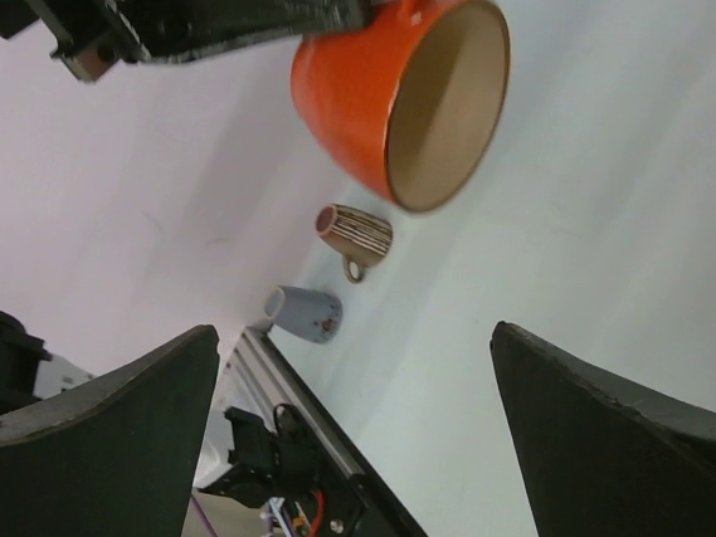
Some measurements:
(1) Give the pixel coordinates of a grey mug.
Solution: (303, 312)
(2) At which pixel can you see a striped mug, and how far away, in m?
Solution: (355, 234), 0.604 m
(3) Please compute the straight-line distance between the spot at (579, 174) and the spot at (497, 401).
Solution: 0.227 m
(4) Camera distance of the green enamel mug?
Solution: I don't see any green enamel mug in this image.
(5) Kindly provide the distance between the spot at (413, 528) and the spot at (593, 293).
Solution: 0.279 m
